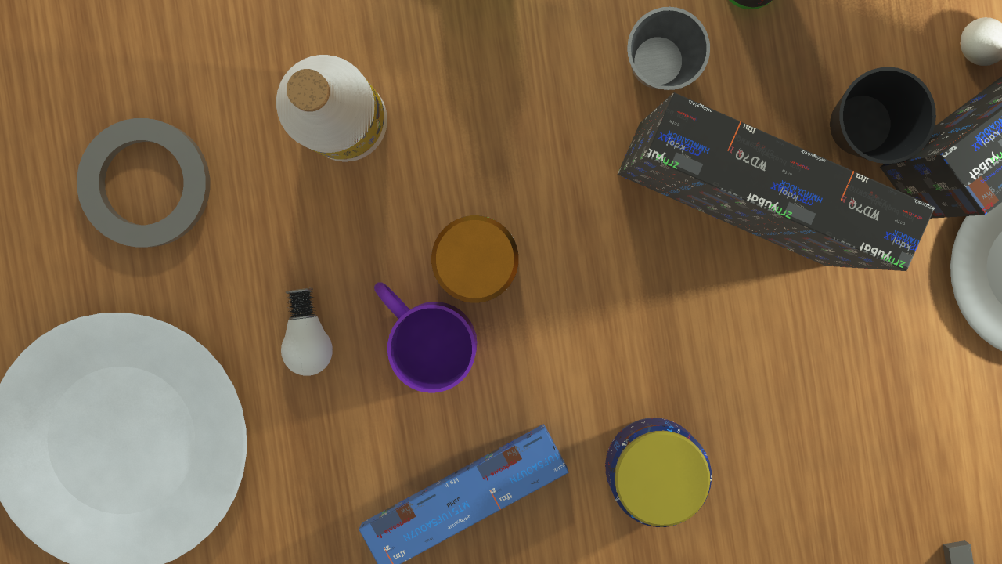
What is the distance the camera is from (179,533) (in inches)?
60.44

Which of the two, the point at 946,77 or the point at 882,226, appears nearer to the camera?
the point at 882,226

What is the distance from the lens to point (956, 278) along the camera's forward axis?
60.21 inches

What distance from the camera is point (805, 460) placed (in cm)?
154.9

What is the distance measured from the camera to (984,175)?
4.359ft

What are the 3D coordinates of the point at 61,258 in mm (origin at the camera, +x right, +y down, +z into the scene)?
(-399, -21, 1547)

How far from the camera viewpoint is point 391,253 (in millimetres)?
1546

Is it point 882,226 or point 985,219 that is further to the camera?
point 985,219

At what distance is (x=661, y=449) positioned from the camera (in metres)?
1.45

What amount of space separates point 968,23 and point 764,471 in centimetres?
44.6

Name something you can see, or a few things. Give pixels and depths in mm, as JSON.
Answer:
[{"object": "cup", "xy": [884, 116], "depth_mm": 1539}, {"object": "mug", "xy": [429, 343], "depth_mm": 1544}]

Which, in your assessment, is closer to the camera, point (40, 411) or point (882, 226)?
point (882, 226)

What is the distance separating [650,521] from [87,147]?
0.60 meters

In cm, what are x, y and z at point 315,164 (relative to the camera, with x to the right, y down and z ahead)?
(-16.8, -10.7, 154.5)

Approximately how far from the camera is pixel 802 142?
154.3cm

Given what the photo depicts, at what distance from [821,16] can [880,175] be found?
15.4cm

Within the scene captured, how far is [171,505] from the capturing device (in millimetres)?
1545

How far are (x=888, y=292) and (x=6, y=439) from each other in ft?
2.65
